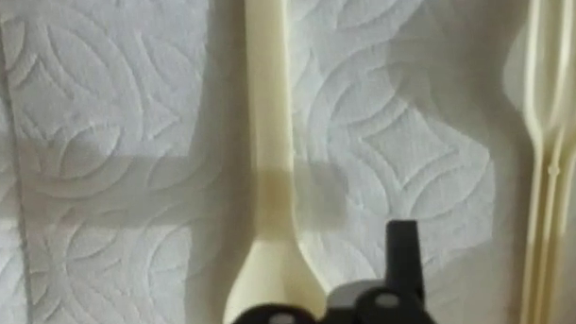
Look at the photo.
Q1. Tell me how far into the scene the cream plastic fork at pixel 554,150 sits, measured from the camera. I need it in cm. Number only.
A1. 18.1

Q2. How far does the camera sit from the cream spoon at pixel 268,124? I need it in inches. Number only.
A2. 7.6

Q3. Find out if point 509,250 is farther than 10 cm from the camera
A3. Yes

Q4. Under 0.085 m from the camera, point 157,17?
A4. No

